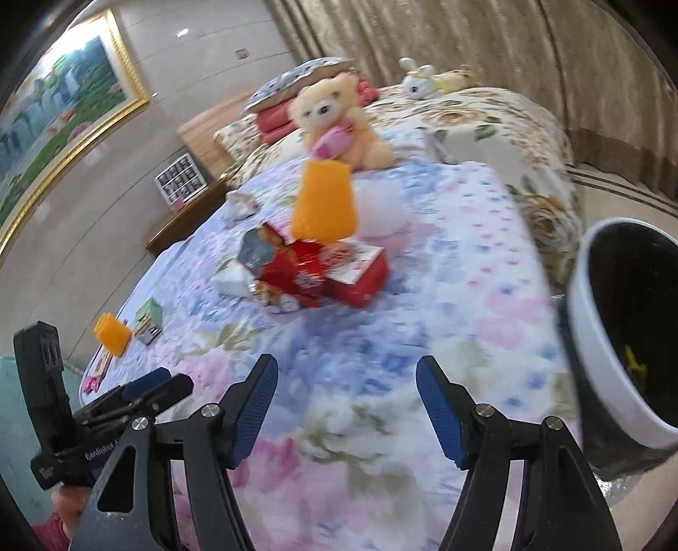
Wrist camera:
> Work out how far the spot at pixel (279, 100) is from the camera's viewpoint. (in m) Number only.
0.984
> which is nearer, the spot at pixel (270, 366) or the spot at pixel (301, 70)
spot at pixel (270, 366)
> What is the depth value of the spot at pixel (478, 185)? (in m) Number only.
0.296
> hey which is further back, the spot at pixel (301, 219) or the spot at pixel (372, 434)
spot at pixel (301, 219)
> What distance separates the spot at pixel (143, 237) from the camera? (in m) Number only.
1.205
